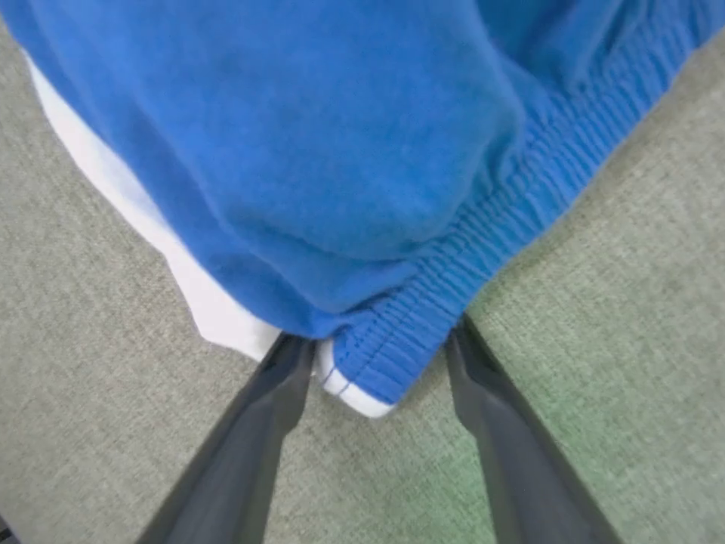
Now find how far the point at (671, 396) is from the point at (548, 383).
A) 0.033m B) 0.107m C) 0.019m D) 0.059m

A

Give me the range from the camera to the point at (647, 419).
A) 0.095m B) 0.180m C) 0.050m D) 0.341m

A

I need to know if the point at (548, 383) is closer than 0.04m to the camera.
A) No B) Yes

A

The point at (492, 428) and the point at (600, 332): which is further from the camera?
A) the point at (600, 332) B) the point at (492, 428)

A

